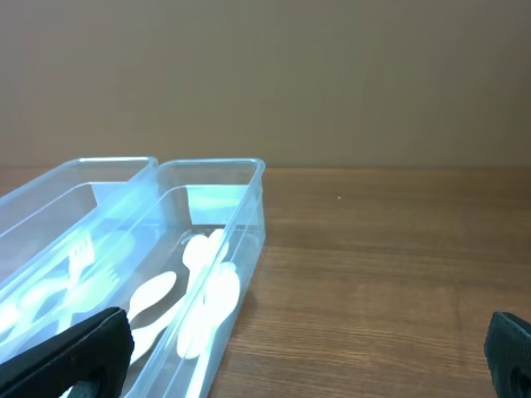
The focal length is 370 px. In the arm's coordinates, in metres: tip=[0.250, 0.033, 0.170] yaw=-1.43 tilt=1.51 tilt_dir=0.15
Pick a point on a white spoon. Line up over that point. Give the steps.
White spoon: at (151, 291)
Spot straight below the gripper: below the picture
Error right in the picture ≈ -0.176 m
Error up in the picture ≈ 0.218 m
Picture right, in the arm's axes = (cos(yaw), sin(yaw)) = (cos(-1.43), sin(-1.43)) = (0.140, -0.990)
Picture up, in the arm's axes = (-sin(yaw), cos(yaw)) = (0.990, 0.140)
Move = error right * picture right + error up * picture up = -0.176 * (0.140, -0.990) + 0.218 * (0.990, 0.140) = (0.191, 0.205) m
Goal = tip + move = (0.250, 0.033) + (0.191, 0.205) = (0.441, 0.238) m
Distance to move = sqrt(0.191^2 + 0.205^2) = 0.280 m
Lined up already (within 0.02 m)? 0.280 >= 0.02, so no
